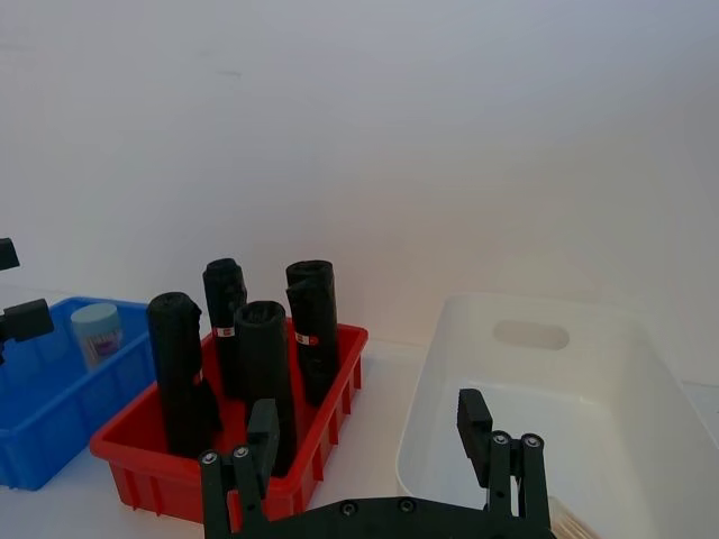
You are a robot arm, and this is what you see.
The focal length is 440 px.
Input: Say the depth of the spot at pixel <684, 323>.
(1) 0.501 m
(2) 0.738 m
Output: 1
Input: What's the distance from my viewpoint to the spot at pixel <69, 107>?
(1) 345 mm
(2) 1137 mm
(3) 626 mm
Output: 3
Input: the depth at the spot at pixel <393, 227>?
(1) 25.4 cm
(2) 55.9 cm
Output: 2
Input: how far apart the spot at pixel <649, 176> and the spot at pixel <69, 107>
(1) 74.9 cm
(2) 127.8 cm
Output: 1
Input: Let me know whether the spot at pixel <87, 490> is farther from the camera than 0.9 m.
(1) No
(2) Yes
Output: 1
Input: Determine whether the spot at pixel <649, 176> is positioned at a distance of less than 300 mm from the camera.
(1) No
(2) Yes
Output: 1
